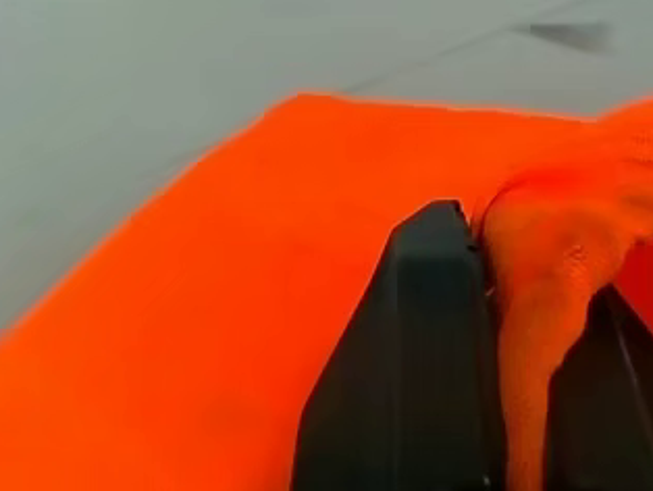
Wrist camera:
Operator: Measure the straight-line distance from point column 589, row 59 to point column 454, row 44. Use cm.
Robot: My estimate is 4.1 cm.
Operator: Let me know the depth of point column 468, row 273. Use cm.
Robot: I'd say 7.0 cm.
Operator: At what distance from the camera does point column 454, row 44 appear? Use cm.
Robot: The depth is 23.9 cm.
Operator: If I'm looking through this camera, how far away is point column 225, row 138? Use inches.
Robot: I'd estimate 9.2 in.
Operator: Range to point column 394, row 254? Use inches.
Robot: Estimated at 2.9 in.
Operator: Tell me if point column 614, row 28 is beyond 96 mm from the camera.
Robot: yes
